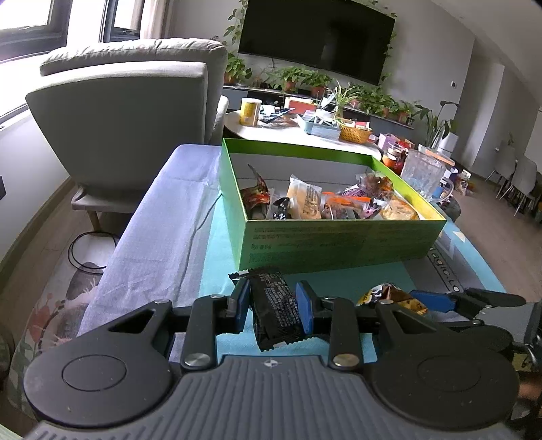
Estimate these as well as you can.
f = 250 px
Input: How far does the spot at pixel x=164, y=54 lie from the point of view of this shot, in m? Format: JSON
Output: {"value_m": 0.480}
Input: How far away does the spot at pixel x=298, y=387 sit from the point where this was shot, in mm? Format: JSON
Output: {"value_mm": 50}
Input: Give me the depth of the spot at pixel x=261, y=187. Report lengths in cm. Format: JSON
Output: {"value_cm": 32.3}
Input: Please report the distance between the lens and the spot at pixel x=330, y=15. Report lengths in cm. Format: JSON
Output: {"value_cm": 181.4}
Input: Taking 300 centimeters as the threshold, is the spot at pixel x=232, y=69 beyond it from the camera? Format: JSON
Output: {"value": false}
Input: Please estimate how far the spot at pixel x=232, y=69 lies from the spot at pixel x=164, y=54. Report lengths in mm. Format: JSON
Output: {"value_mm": 1812}
